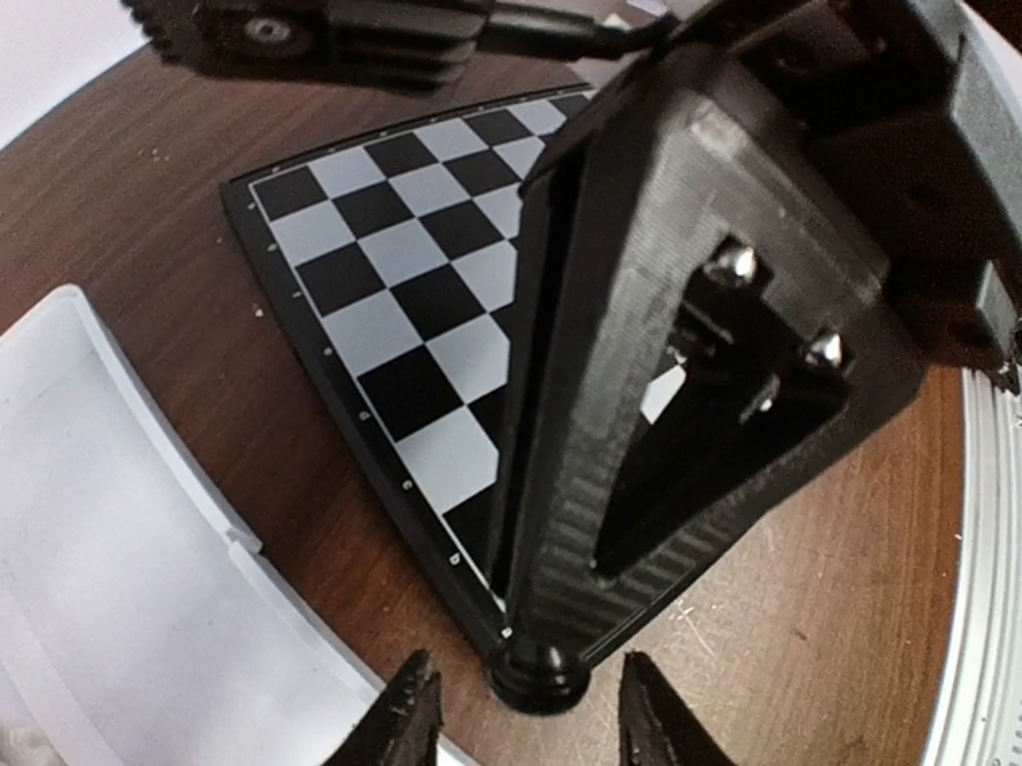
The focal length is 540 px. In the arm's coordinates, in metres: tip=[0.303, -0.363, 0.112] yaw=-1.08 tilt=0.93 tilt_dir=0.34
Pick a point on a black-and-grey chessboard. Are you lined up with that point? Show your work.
Black-and-grey chessboard: pixel (377, 238)
Going straight down, the gripper lands at: (531, 676)
Gap right in the image ≈ -0.057 m
Gap up in the image ≈ 0.177 m
Image right, in the arm's axes = (cos(yaw), sin(yaw)) = (cos(-1.08), sin(-1.08)) = (0.471, -0.882)
Image up, in the arm's axes = (-sin(yaw), cos(yaw)) = (0.882, 0.471)
Move = gap right × image right + gap up × image up = -0.057 × (0.471, -0.882) + 0.177 × (0.882, 0.471) = (0.129, 0.134) m
New position = tip + move = (0.303, -0.363) + (0.129, 0.134) = (0.432, -0.229) m
Length of the move = √(0.129² + 0.134²) = 0.186 m
Lined up (within 0.02 m)? 0.186 ≥ 0.02, so no
